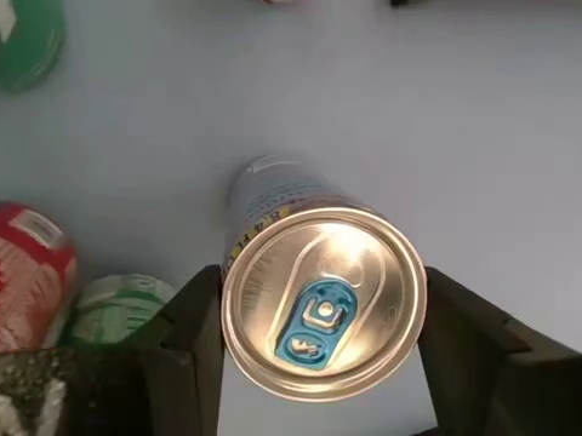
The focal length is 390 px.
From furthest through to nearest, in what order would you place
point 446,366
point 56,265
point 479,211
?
1. point 479,211
2. point 56,265
3. point 446,366

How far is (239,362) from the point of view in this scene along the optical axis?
0.306ft

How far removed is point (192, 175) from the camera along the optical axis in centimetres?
20.1

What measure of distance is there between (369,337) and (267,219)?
0.131 feet

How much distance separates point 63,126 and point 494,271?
0.27 m

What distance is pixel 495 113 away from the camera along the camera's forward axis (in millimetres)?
247

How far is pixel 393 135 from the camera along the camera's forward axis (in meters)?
0.23

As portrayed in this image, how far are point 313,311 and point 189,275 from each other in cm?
13.2

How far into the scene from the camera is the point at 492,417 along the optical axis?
0.07m

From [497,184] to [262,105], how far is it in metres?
0.16

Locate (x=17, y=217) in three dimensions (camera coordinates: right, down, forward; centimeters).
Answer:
(-11.4, 0.0, 16.1)

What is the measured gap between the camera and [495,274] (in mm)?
273

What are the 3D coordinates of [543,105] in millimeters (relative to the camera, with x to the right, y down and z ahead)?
(165, -73, 257)

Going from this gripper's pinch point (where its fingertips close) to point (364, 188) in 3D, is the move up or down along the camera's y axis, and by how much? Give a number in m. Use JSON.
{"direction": "up", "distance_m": 0.036}

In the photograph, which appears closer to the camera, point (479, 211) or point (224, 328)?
point (224, 328)

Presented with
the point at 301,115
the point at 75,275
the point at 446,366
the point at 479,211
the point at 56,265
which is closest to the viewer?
the point at 446,366

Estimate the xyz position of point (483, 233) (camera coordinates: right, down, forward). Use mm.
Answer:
(127, 10, 261)

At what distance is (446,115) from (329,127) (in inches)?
3.03

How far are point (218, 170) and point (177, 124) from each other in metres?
0.03

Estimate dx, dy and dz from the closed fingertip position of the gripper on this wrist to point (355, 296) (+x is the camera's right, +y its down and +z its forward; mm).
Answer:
(7, 0, -12)

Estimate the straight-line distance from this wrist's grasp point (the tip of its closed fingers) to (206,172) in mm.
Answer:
117

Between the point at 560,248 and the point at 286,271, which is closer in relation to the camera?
the point at 286,271

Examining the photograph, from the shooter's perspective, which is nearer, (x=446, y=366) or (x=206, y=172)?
(x=446, y=366)

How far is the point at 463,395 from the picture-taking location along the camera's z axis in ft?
0.25

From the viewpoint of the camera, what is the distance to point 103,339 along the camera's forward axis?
0.524ft

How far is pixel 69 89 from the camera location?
0.577ft

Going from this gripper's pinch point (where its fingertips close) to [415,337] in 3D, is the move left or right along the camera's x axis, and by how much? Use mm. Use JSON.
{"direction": "right", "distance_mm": 21}
